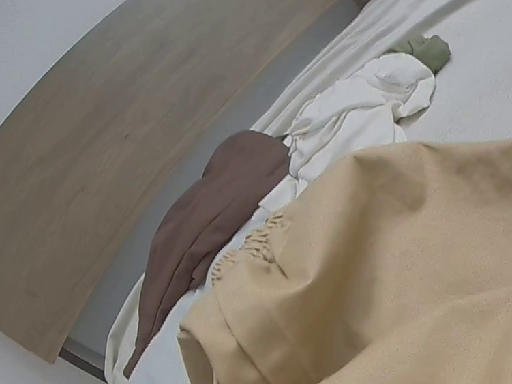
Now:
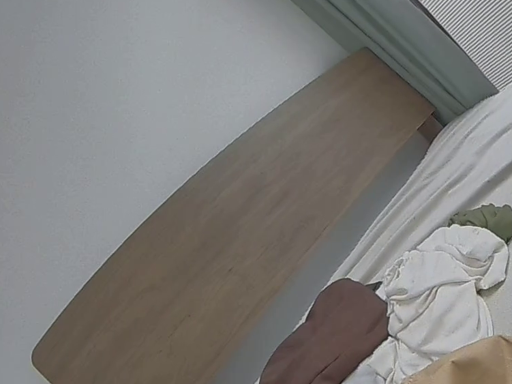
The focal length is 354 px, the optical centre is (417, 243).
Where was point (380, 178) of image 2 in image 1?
[302, 41]
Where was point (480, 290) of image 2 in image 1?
[398, 117]
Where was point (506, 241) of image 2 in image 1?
[434, 71]
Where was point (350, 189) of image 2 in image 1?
[266, 48]
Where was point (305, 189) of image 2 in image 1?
[215, 46]
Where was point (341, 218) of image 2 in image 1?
[256, 80]
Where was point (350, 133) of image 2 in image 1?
out of view
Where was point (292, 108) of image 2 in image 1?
out of view
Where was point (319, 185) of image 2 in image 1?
[232, 42]
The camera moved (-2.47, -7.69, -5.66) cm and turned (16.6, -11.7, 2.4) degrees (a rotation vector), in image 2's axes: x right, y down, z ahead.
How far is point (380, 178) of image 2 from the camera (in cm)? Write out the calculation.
Match in image 1: (302, 41)
Lens distortion: too large to triangulate
Depth by eye ≈ 126.1 cm
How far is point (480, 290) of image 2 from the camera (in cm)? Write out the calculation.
Match in image 1: (398, 117)
Lens distortion: small
Corrected for the turn = (398, 117) rotated by (-16.6, 11.7, -2.4) degrees = (467, 224)
Shift in y = 224 - 290 = -66 px
Pixels from centre = 224 - 243 = -19 px
Depth = (focal length · move down - pixels from centre · move ahead) / shift = (354 · (-7.69) - (-19) · (-5.66)) / (-66) = (-2722.26 - 107.54) / (-66) = -2829.8 / (-66) = 42.9 cm
